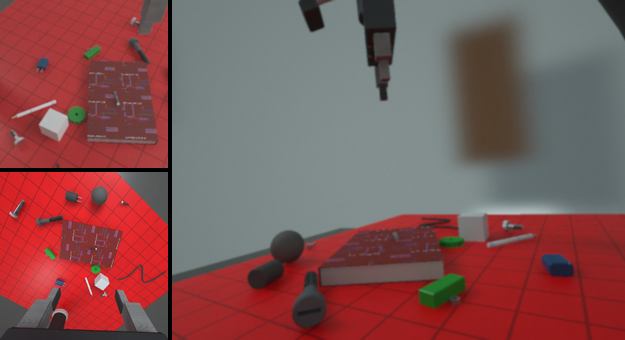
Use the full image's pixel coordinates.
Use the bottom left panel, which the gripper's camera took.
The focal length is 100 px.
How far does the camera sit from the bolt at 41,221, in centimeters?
38.9
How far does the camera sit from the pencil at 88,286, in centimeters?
49.6
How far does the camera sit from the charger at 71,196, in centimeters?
34.6
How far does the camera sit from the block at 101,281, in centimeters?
43.4
